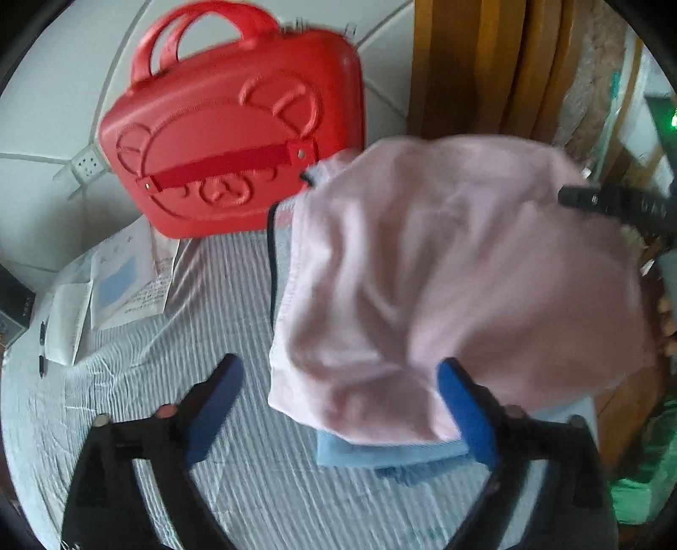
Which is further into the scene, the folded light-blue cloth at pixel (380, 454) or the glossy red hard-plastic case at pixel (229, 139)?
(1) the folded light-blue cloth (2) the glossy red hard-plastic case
2
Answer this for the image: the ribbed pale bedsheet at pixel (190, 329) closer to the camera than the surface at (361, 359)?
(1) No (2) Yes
1
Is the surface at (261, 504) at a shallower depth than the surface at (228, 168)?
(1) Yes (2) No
1
